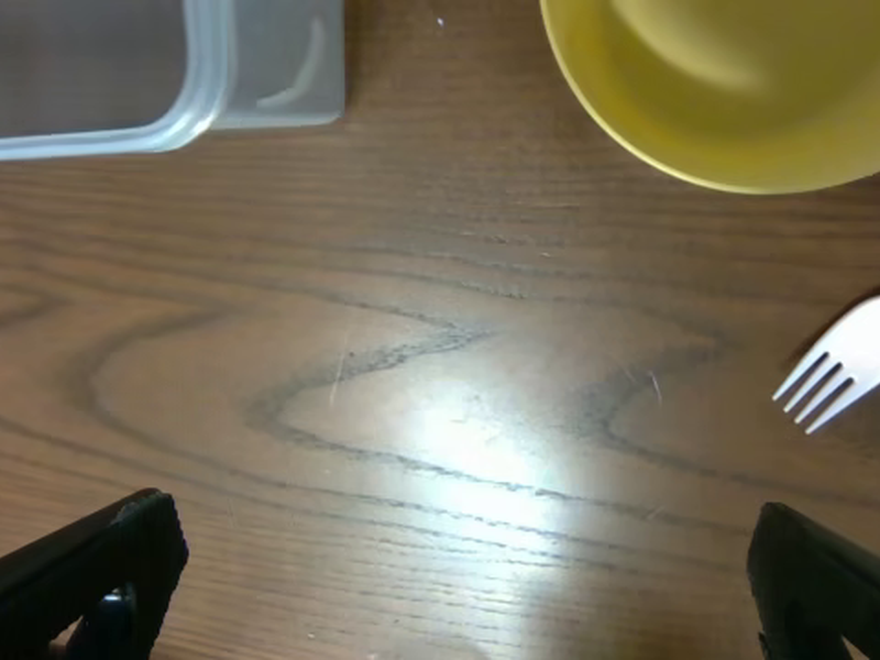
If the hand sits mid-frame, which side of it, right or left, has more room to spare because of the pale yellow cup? left
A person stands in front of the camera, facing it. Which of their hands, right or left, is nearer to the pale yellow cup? left
